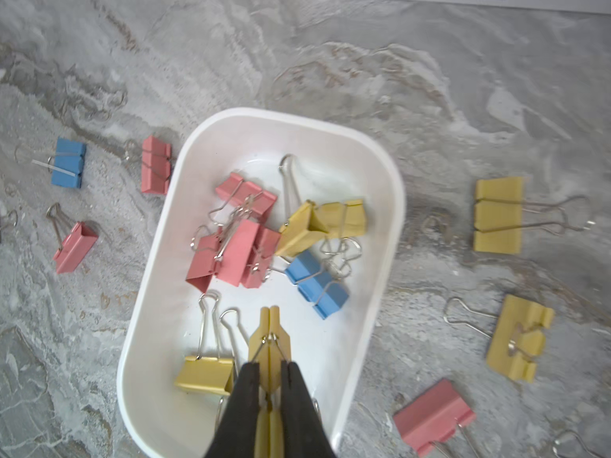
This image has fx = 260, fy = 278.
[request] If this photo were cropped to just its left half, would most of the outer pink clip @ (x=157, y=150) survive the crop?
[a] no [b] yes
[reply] [b] yes
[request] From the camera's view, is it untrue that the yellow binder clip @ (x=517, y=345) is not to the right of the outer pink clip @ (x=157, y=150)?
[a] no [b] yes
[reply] [b] yes
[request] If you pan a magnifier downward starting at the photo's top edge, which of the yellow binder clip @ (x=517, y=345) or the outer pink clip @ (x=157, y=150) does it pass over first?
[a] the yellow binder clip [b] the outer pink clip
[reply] [b] the outer pink clip
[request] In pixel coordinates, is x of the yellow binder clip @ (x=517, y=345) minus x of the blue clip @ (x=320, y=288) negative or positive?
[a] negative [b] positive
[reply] [b] positive
